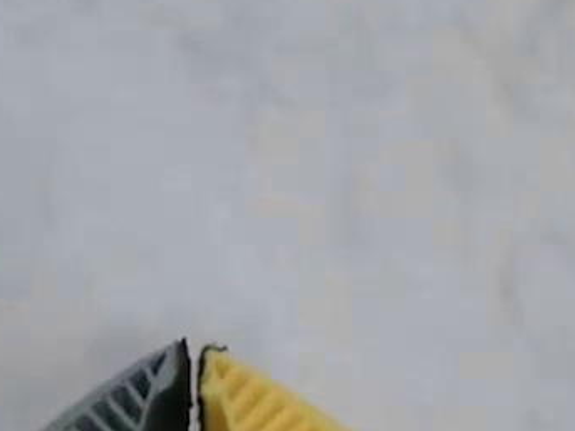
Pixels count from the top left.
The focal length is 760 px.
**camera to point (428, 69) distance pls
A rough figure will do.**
6 in

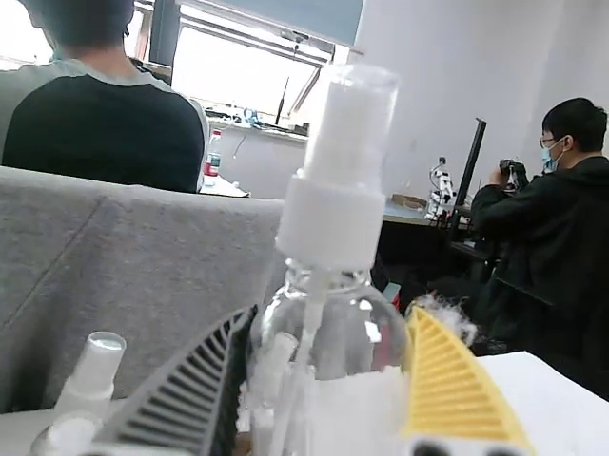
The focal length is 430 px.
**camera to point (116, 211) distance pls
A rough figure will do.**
13 in

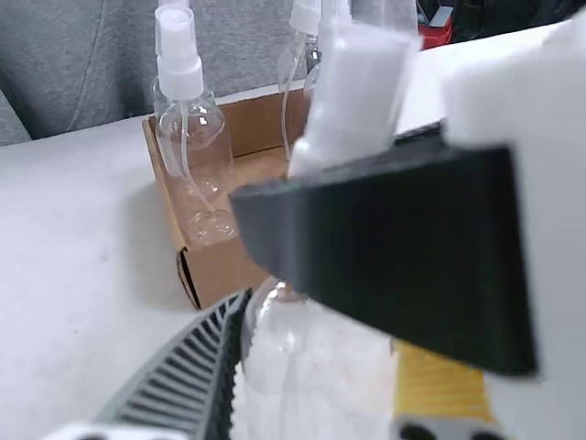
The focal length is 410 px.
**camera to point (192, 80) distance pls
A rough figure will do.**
9 in

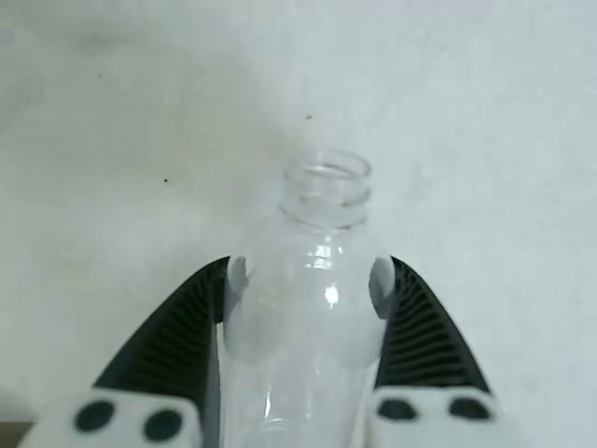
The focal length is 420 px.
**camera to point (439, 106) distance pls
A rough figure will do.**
6 in

